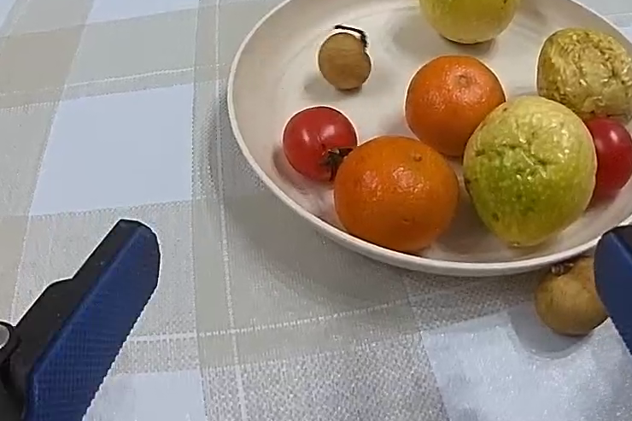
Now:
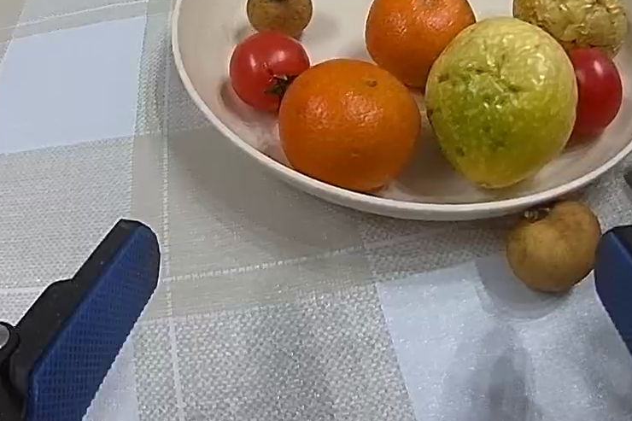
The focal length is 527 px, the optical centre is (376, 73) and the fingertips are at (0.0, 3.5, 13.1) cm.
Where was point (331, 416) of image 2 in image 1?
out of view
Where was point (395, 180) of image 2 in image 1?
[436, 241]
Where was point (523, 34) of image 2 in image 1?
[550, 113]
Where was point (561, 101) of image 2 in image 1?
[583, 171]
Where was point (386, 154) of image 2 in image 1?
[432, 221]
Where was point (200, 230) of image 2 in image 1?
[259, 287]
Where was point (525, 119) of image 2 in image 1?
[552, 188]
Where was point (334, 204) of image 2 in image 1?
[383, 263]
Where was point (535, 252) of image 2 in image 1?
[560, 302]
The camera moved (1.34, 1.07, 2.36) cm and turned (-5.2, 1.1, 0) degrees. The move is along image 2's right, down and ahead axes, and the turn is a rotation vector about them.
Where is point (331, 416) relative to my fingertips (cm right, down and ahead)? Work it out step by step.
Same point in image 1: out of view, so can't triangulate
Depth by eye ≈ 13.2 cm
Right of the camera ≈ -1.3 cm
Down from the camera ≈ 10.2 cm
From the fingertips = (right, down, depth) − fingertips = (-1.3, 10.2, 13.2) − (0.0, 3.5, 13.1) = (-1.3, 6.7, 0.1) cm
Between the fingers? no
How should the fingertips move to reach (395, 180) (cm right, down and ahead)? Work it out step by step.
Same point in image 1: (436, 241)
Lens distortion: small
With the camera's turn undone = (436, 241) rotated by (5.2, -1.1, 0) degrees = (424, 189)
Disparity in x = 424 − 395 = 29 px
Pixels from centre = 424 − 376 = 48 px
Depth = (focal length × move right − pixels from centre × move ahead) / disparity = (527 × 1.34 − 48 × 2.36) / 29 = (706.18 − 113.28) / 29 = 592.9 / 29 = 20.4 cm
Right of the camera = (x − centre x) × depth / focal length = (395 − 376) × 20.4 / 527 = 0.7 cm
Down from the camera = (y − centre y) × depth / focal length = (180 − 73) × 20.4 / 527 = 4.1 cm
From the fingertips = (right, down, depth) − fingertips = (0.7, 4.1, 20.4) − (0.0, 3.5, 13.1) = (0.7, 0.6, 7.3) cm
Between the fingers? no
